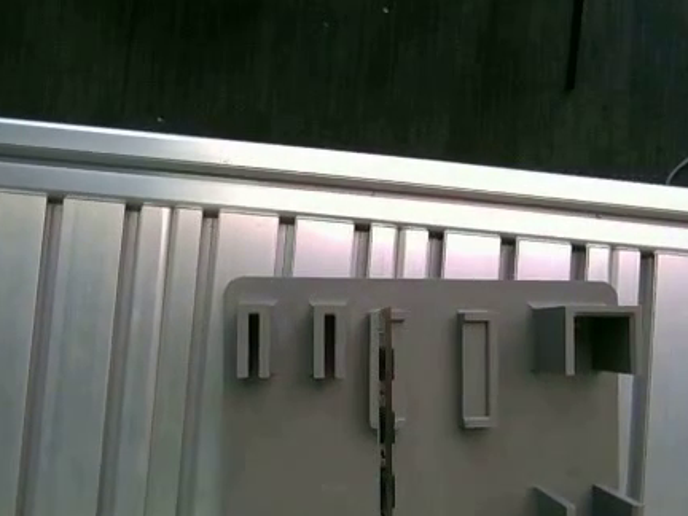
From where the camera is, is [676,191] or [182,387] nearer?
[182,387]

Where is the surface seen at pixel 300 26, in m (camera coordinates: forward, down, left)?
(1.204, -0.430, 0.081)

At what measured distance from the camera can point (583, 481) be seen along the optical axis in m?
0.32

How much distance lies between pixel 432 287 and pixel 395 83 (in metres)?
0.94

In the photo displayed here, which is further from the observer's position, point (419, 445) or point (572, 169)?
point (572, 169)

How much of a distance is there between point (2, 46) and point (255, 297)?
1.10 m

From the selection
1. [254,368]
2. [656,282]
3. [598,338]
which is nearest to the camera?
[254,368]

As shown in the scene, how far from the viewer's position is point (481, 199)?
0.35 meters

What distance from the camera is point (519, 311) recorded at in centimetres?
33.1

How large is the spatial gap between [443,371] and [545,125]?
101.0 cm

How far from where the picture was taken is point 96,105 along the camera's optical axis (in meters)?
1.15

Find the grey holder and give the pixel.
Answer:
(508, 470)

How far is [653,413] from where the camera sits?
1.106ft

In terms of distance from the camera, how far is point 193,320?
32.3cm

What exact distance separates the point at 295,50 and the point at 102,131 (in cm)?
92.5

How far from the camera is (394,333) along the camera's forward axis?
1.035 feet

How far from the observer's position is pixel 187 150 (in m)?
0.33

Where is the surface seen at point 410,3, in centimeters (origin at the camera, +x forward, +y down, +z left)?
(123.2, -48.2, -12.6)
